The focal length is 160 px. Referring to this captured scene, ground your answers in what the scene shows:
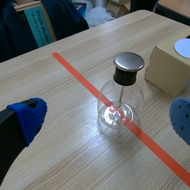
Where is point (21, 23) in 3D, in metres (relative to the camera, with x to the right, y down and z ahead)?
(-0.245, -0.237, 0.519)

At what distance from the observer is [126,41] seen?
568mm

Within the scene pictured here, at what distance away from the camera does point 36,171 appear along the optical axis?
28.7 cm

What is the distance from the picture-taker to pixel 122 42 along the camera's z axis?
563 millimetres

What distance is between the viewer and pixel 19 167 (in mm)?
292

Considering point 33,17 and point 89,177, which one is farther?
point 33,17

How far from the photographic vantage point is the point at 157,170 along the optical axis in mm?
282

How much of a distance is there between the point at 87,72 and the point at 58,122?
177 millimetres

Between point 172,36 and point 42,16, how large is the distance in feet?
1.592

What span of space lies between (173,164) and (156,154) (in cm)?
3.5

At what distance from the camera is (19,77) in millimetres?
453

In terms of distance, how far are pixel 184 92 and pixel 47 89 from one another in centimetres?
36.4

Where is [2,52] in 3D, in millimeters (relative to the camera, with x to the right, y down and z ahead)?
(-325, -152, 550)

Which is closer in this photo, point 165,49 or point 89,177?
point 89,177

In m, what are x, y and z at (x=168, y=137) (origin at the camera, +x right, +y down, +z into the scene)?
(0.155, 0.090, 0.324)

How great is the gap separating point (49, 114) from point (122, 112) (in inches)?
6.81

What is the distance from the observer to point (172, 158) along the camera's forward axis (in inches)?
11.64

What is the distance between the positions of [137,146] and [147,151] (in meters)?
0.021

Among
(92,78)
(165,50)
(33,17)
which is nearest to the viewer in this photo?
(165,50)

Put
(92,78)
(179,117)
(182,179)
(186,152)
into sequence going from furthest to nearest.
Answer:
(92,78)
(186,152)
(182,179)
(179,117)

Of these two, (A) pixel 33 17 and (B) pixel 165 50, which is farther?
(A) pixel 33 17

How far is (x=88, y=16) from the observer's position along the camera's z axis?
2181 millimetres

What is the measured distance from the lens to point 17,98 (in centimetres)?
40.2
